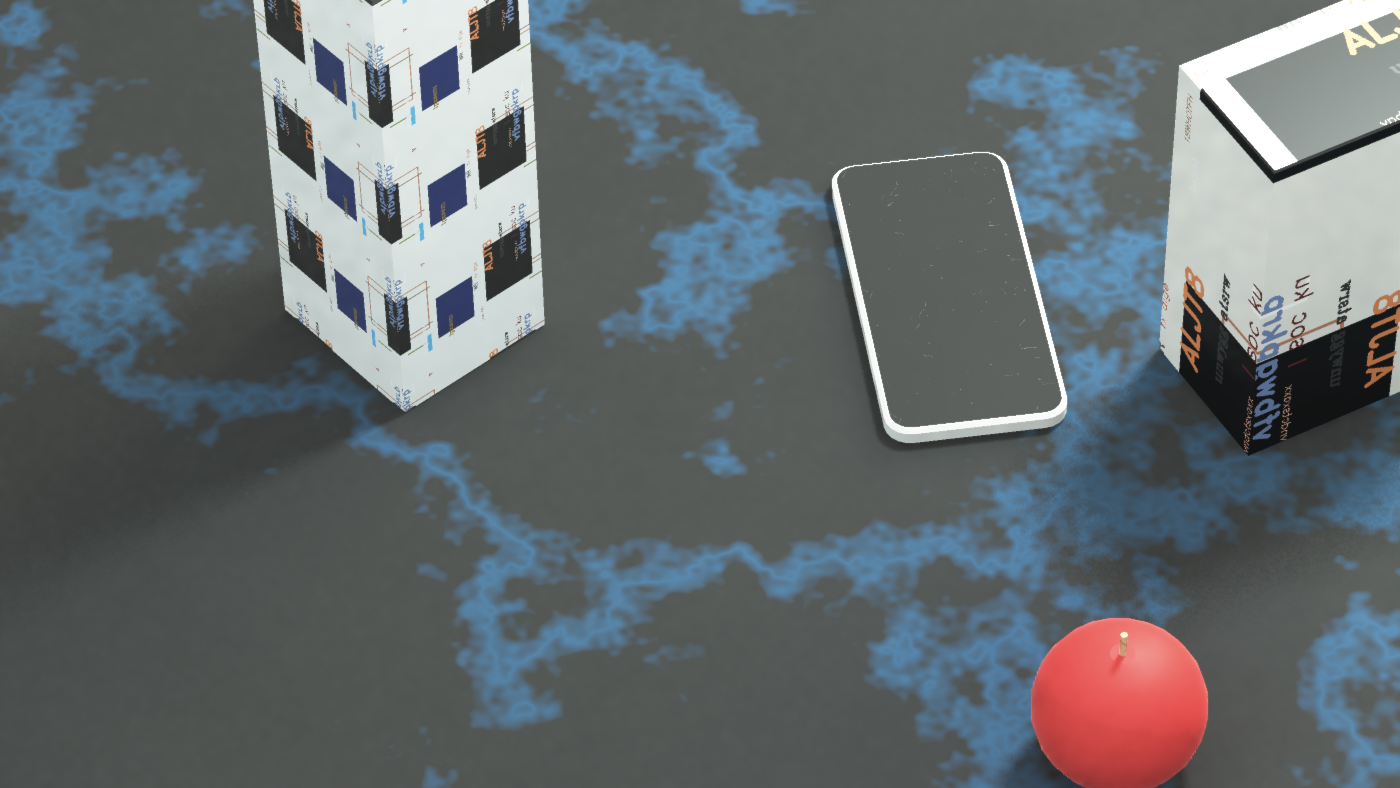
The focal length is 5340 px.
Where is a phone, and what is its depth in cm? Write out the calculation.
Location: (947, 298)
Opposite edges: (859, 316), (1035, 277)
Apparent size = √((1035 - 859)² + (316 - 277)²) = 180 px
Real size ≈ 7.2 cm
Distance from the camera = focal length × real size / apparent size = 5340 × 7.2 / 180 = 213.6 cm
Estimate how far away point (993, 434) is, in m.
2.025
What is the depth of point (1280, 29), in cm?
195.5
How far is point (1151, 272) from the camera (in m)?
2.082
